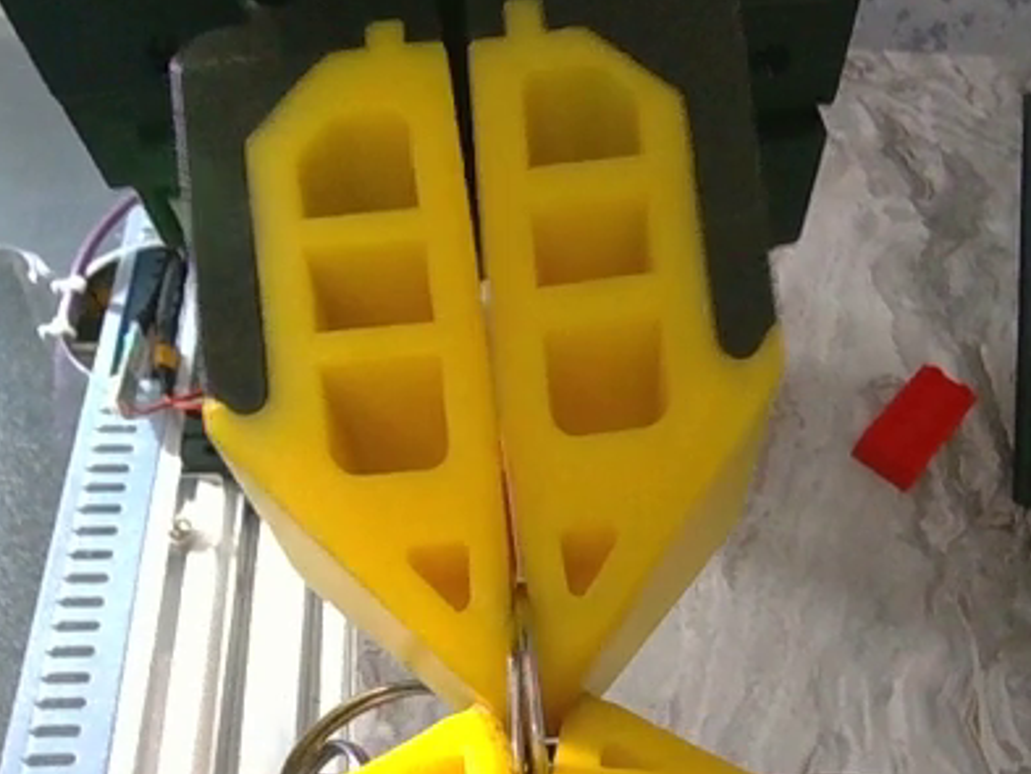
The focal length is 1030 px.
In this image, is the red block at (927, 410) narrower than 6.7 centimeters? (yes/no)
yes
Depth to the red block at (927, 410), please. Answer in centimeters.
about 50.3 centimeters
